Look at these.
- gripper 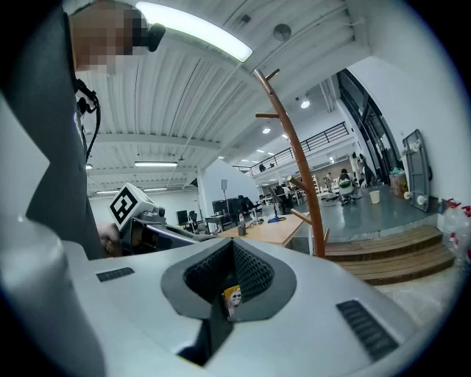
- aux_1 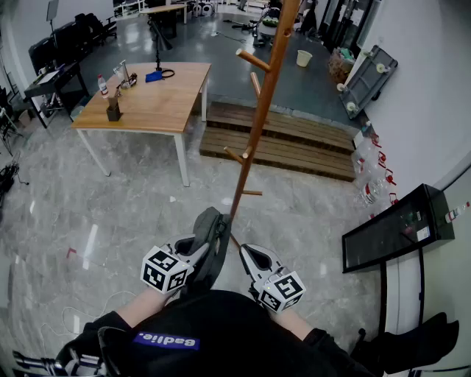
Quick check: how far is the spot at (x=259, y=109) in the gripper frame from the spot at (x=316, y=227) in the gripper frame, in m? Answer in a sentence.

I'd say 2.34 m.

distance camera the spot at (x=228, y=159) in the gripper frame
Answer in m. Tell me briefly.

5.97 m from the camera.

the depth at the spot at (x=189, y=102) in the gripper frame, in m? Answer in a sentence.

It's 1.56 m away.

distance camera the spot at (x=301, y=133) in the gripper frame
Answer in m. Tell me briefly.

Estimated at 5.88 m.

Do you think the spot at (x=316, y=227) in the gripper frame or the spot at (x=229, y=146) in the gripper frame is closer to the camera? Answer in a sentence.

The spot at (x=316, y=227) in the gripper frame is closer to the camera.

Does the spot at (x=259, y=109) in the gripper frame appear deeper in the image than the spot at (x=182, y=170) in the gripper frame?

No

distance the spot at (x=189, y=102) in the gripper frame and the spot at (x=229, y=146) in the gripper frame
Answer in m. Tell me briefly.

roughly 1.58 m

